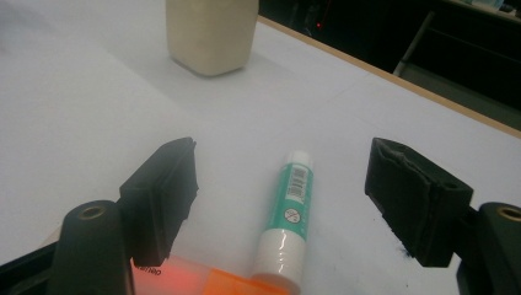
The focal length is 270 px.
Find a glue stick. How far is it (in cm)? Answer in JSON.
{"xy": [279, 261], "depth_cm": 12.9}
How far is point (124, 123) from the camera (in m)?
0.219
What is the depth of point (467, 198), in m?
0.066
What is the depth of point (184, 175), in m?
0.085
